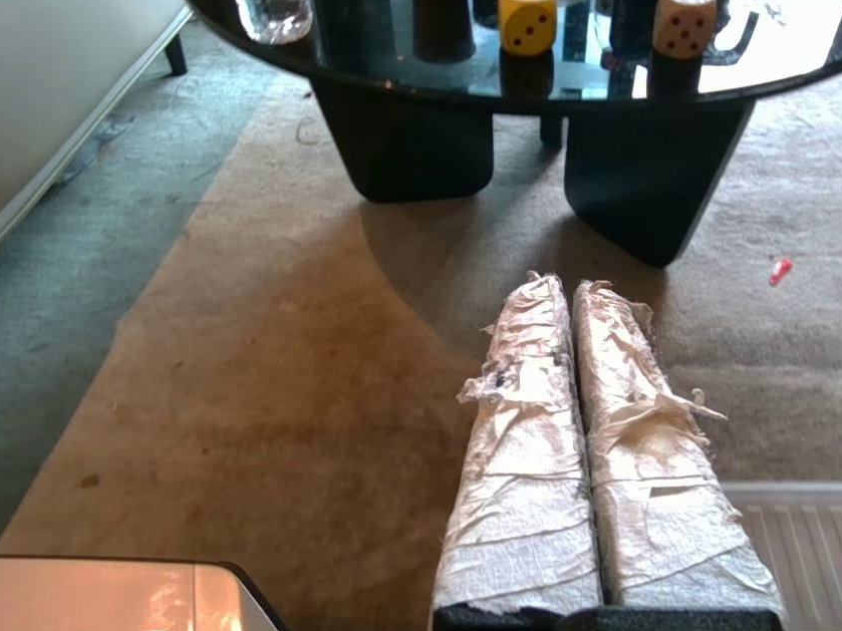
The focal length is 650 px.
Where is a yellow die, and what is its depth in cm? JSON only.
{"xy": [534, 23], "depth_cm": 57.9}
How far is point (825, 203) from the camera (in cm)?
113.8
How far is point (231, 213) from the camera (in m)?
1.122
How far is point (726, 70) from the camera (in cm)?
59.8
